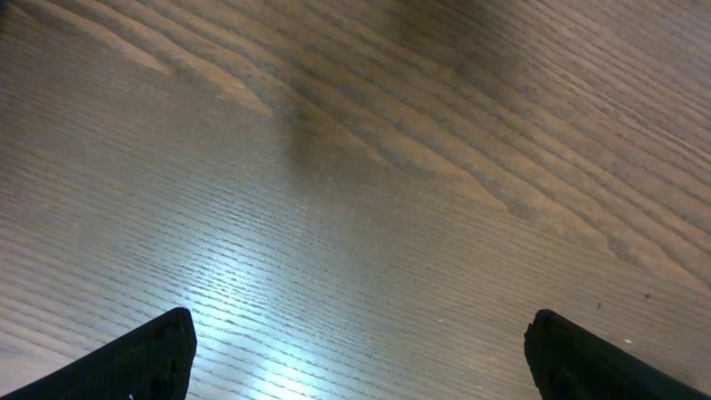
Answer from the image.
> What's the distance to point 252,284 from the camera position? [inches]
8.9
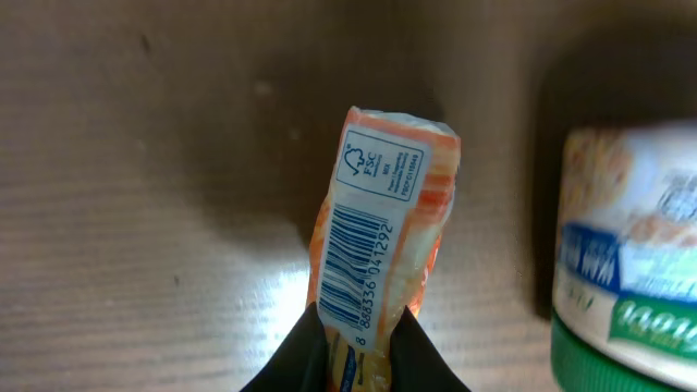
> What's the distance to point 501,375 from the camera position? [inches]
5.5
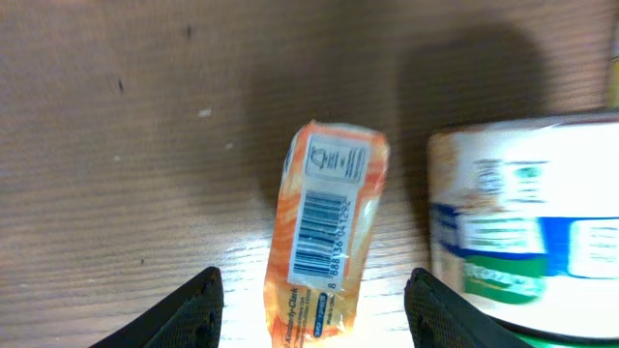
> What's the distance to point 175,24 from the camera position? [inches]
5.2
